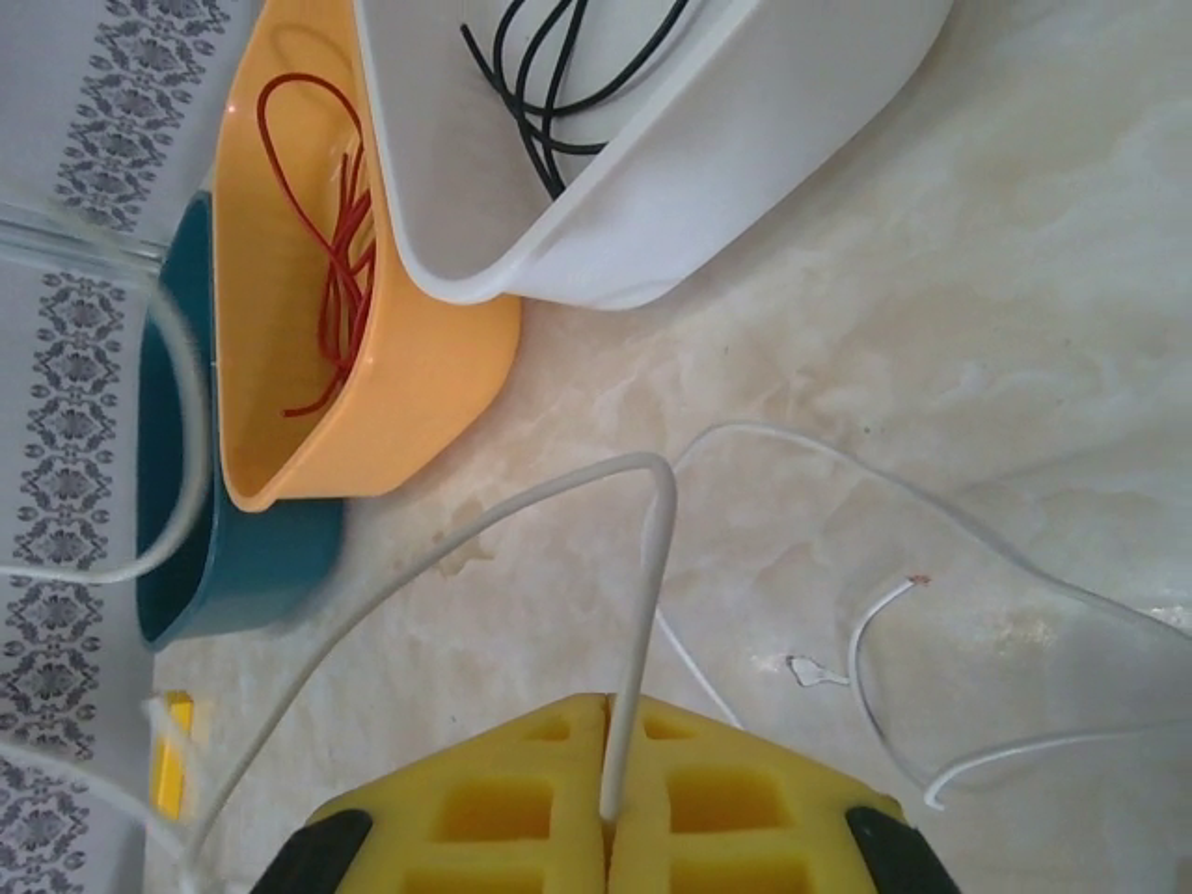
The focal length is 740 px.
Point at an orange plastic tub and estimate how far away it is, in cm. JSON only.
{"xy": [433, 364], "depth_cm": 24.3}
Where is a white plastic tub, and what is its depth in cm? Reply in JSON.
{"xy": [758, 88], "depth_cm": 14.3}
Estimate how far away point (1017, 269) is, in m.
0.150
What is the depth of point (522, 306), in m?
0.278
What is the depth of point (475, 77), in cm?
27.6
